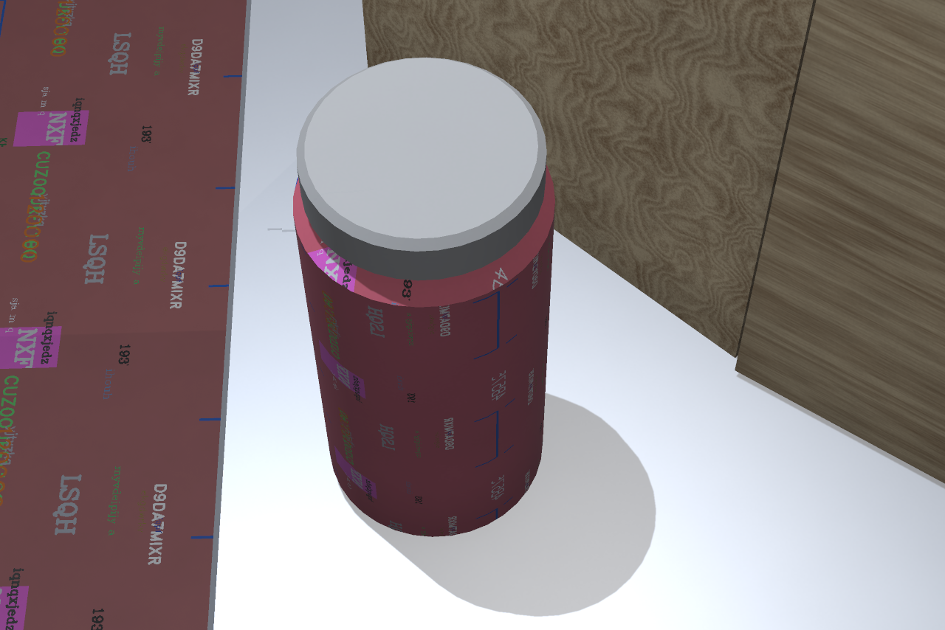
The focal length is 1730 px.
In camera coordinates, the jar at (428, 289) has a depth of 0.391 m.
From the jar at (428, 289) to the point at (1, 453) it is 1.176 m.
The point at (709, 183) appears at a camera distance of 0.476 m.
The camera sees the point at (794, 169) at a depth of 0.437 m.
